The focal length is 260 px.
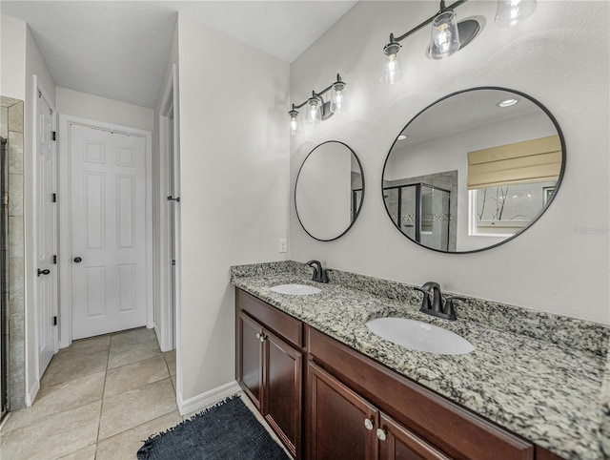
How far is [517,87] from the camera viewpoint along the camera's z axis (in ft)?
3.37

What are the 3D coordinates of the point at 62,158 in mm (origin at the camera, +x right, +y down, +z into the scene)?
(-2513, -736, 2650)

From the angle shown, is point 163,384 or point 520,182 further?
point 163,384

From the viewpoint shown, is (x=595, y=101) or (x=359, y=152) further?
(x=359, y=152)

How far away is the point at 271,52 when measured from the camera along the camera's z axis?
7.00ft

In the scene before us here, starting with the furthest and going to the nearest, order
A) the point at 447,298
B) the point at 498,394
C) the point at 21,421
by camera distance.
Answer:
the point at 21,421
the point at 447,298
the point at 498,394

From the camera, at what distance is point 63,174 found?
8.70ft

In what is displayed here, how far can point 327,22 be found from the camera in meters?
1.82

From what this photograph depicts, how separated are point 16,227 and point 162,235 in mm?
995

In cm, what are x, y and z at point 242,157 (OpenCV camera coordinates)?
(-49, -56, 200)

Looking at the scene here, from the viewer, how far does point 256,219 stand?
81.7 inches

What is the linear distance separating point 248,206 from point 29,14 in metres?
1.93

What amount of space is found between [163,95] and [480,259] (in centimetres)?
281

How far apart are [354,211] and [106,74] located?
268 centimetres

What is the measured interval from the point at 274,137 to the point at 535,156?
1.73 m

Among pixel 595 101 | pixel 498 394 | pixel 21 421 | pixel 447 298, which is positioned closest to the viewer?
pixel 498 394

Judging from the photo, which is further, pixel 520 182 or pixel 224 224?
pixel 224 224

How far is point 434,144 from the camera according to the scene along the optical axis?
1301 millimetres

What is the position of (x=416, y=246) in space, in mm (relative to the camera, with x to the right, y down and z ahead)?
(591, 89, 1362)

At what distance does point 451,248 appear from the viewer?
1213mm

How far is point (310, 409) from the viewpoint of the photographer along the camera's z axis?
3.93ft

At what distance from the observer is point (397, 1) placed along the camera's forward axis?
1.42 m

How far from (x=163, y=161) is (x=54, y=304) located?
5.79ft
